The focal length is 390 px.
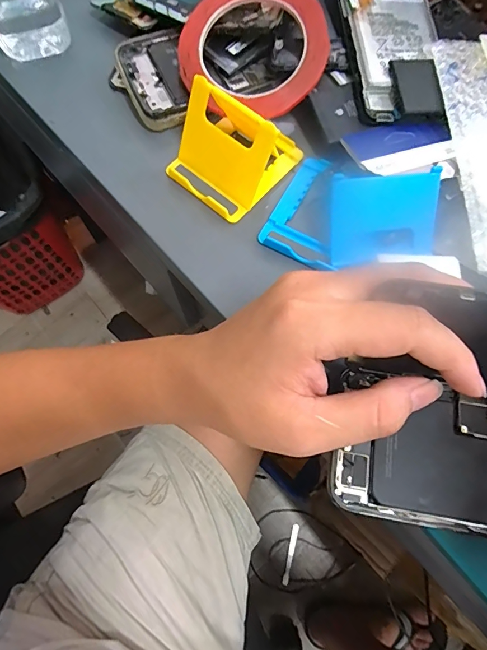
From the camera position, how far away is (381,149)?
10.63 inches

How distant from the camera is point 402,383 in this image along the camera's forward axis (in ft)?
0.591

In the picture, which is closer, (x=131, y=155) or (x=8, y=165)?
(x=131, y=155)

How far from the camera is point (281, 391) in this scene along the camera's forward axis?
0.174 metres

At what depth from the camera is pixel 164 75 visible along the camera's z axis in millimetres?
308

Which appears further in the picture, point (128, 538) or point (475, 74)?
point (128, 538)

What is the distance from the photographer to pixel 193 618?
1.314 ft

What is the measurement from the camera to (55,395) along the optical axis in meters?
0.228

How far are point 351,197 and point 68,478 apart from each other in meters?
0.497

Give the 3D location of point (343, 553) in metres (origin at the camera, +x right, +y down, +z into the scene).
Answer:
(0.215, 0.488, 0.835)

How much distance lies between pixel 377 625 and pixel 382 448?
76.6 centimetres

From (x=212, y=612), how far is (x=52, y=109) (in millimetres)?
505

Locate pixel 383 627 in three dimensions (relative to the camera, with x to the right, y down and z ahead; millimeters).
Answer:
(268, 578, 746)

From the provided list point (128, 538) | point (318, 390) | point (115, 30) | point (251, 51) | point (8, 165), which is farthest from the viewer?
point (8, 165)

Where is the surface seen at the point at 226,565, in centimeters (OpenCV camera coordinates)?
(-1.9, 27.0, 44.0)

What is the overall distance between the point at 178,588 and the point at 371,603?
56.7cm

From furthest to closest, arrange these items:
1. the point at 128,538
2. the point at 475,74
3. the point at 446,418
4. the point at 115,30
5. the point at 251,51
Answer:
the point at 128,538, the point at 115,30, the point at 251,51, the point at 475,74, the point at 446,418

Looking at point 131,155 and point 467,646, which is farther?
point 467,646

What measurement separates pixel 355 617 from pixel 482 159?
2.808 feet

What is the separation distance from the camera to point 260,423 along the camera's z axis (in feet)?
0.589

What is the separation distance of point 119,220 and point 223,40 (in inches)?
30.91

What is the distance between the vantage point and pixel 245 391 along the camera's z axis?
0.181 meters

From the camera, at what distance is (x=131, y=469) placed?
443 millimetres
